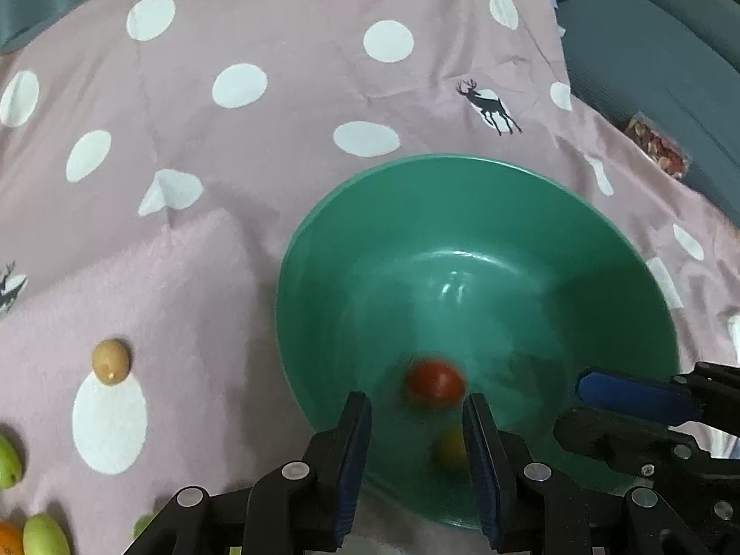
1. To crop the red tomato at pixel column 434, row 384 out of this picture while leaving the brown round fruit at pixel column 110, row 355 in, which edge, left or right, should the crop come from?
right
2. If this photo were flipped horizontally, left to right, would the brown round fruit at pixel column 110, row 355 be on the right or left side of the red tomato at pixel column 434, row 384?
right
